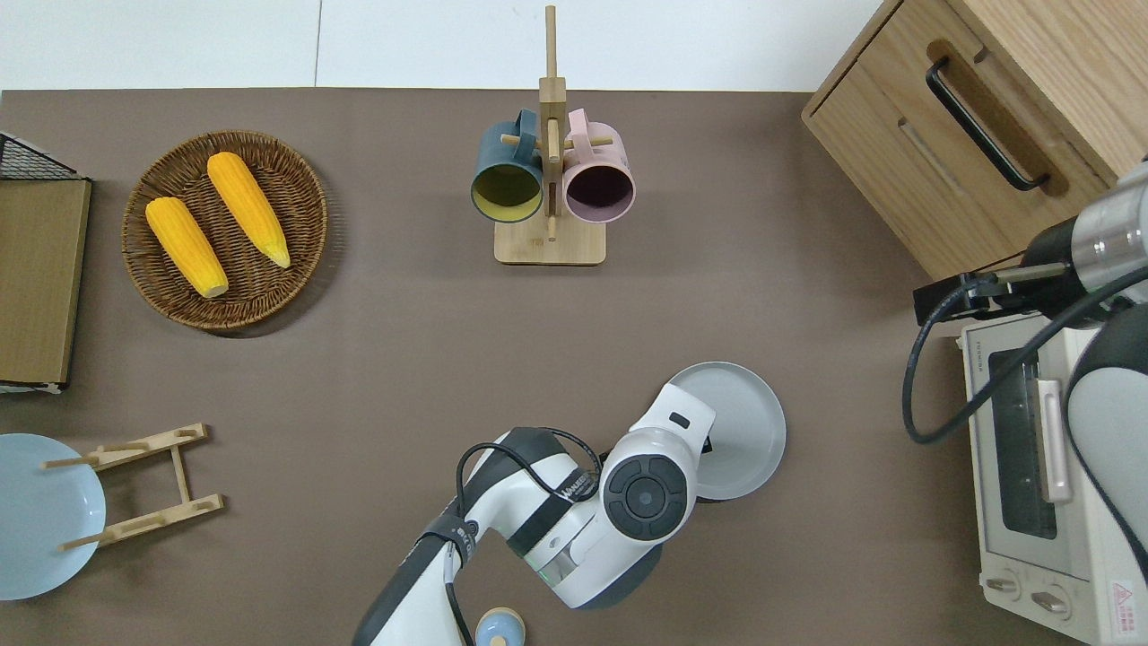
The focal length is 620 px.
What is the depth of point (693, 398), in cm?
65.9
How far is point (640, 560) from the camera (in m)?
0.543
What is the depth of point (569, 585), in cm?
54.4
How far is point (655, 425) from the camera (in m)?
0.648
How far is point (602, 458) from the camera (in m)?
0.758
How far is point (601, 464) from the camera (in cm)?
75.8
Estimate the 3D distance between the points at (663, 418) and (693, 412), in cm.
3.3
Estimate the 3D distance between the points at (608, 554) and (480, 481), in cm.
12.5
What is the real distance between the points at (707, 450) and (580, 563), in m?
0.259
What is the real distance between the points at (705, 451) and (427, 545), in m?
0.375
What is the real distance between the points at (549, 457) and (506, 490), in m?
0.052
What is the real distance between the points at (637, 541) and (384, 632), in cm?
20.1
